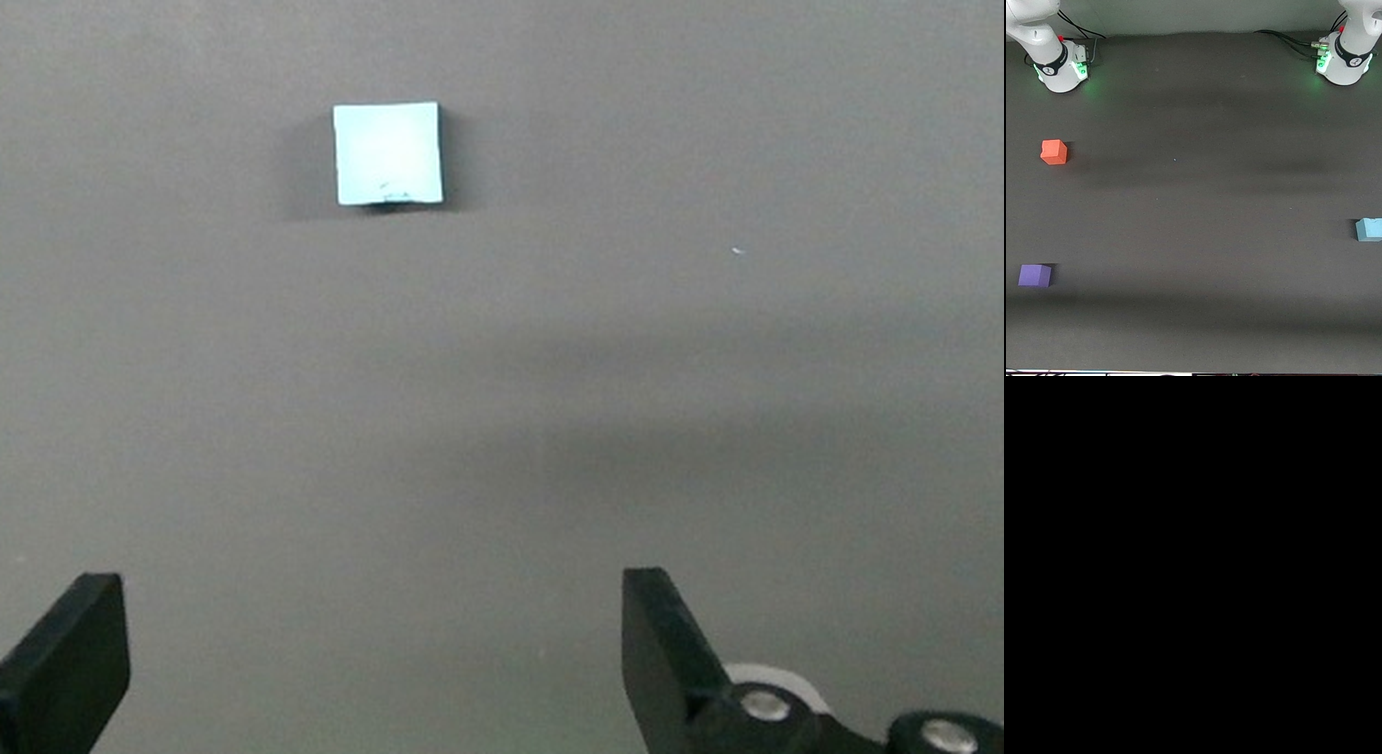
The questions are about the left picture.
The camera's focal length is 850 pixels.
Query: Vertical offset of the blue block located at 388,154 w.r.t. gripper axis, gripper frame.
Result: up by 120 mm
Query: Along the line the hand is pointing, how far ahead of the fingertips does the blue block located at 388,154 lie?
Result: 354 mm
